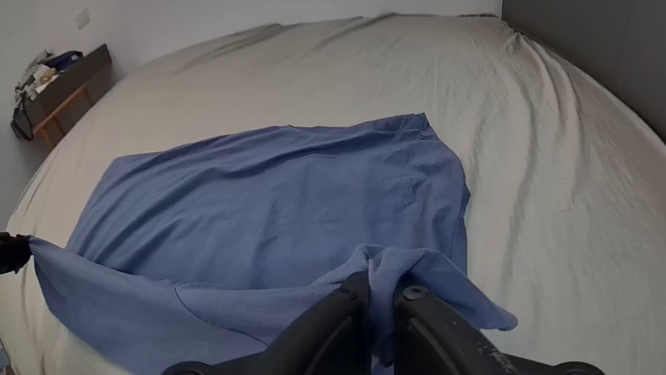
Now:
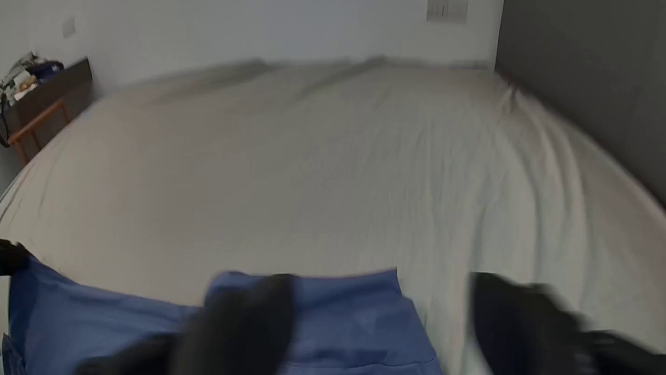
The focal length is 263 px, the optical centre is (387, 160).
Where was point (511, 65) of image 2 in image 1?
[515, 14]
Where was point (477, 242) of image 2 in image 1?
[477, 141]
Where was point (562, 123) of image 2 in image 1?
[563, 61]
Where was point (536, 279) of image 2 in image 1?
[528, 173]
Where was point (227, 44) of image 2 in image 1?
[243, 11]
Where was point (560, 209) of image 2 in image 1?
[555, 123]
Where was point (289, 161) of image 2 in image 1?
[313, 93]
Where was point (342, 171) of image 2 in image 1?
[360, 96]
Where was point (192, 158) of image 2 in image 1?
[225, 102]
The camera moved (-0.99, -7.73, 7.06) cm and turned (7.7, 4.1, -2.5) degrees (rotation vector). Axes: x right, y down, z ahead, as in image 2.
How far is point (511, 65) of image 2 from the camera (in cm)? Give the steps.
In image 1: (515, 14)
Lens distortion: too large to triangulate
Estimated depth: about 94.4 cm
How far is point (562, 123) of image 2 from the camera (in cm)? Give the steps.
In image 1: (563, 61)
Lens distortion: too large to triangulate
Estimated depth: about 65.8 cm
